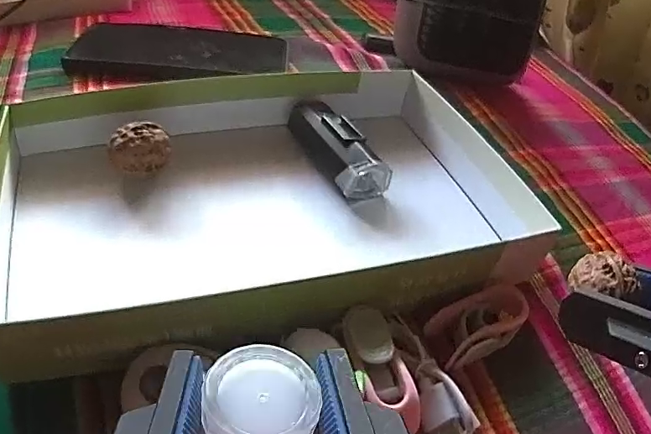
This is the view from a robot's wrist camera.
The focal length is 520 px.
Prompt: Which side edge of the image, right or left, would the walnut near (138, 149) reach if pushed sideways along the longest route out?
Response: right

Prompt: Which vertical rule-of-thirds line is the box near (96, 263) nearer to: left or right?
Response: left

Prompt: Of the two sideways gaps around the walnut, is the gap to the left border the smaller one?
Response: yes

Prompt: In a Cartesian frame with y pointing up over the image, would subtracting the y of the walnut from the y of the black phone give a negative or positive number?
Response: positive

